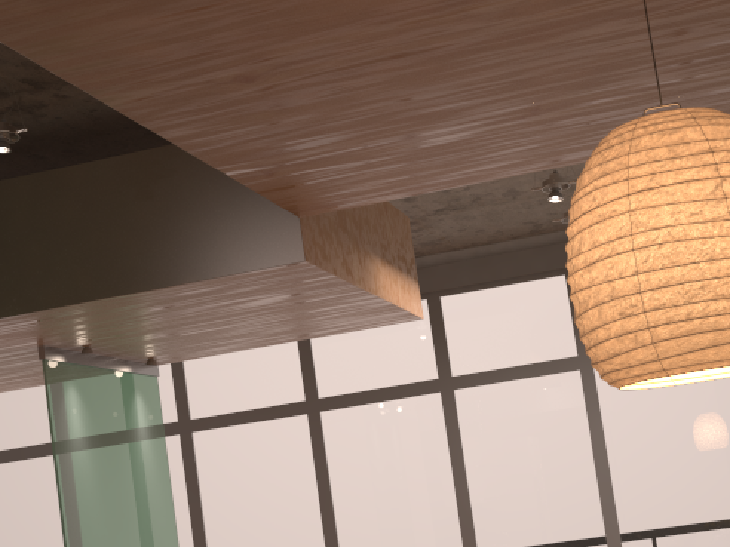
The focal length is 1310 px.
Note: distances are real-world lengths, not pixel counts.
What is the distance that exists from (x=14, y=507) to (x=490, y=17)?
7.90m

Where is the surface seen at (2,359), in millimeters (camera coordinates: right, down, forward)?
(-1802, 433, 6576)

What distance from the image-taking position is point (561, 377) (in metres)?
9.23

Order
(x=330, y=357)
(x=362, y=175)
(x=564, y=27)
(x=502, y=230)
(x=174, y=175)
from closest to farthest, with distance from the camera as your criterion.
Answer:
(x=564, y=27)
(x=362, y=175)
(x=174, y=175)
(x=502, y=230)
(x=330, y=357)

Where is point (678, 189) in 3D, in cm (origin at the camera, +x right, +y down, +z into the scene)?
(50, -13, 207)

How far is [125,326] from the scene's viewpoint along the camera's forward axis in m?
6.12

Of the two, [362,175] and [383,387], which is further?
[383,387]

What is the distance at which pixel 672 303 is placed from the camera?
6.68 ft

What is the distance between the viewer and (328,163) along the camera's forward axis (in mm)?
4479

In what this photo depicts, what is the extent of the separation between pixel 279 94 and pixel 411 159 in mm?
957

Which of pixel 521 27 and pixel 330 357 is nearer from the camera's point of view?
pixel 521 27

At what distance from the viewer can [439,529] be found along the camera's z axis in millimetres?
9303

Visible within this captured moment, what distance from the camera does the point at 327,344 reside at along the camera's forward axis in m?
9.72

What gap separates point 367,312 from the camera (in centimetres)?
669

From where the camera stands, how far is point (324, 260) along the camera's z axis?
17.9 feet

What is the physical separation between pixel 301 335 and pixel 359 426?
250 cm

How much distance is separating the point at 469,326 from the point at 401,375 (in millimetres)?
615

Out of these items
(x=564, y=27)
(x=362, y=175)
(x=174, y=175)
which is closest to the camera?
(x=564, y=27)

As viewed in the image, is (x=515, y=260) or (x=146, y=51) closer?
(x=146, y=51)

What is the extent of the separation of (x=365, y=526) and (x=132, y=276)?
4584mm

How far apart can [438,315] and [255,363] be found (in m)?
1.44

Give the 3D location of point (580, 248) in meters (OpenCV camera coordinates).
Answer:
(0.36, -0.04, 2.18)

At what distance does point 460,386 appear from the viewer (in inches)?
370
